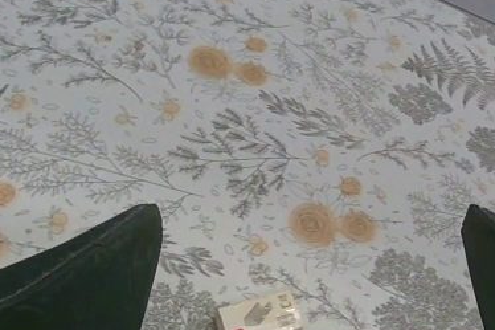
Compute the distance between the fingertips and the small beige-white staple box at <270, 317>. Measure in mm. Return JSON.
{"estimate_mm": 232}
